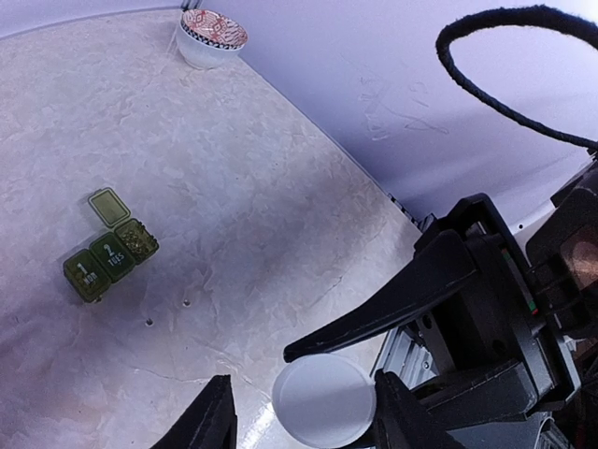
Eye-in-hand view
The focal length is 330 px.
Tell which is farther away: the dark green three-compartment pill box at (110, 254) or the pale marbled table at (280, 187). The pale marbled table.
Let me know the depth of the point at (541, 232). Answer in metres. 0.072 m.
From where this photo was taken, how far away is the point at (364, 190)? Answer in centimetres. 56.5 cm.
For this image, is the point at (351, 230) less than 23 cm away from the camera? No.
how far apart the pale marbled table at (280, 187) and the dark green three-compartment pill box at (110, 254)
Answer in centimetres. 25.4 cm.
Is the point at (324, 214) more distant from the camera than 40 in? No.
